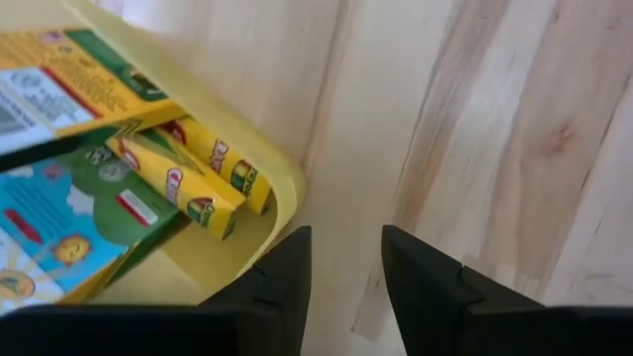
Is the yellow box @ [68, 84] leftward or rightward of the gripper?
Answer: left
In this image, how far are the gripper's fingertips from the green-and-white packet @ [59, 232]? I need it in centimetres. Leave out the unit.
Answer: 13.6
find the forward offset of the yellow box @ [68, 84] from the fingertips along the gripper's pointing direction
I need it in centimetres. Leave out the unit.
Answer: 4.3
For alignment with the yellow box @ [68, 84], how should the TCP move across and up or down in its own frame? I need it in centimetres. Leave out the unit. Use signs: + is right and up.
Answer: -11.7, 4.8
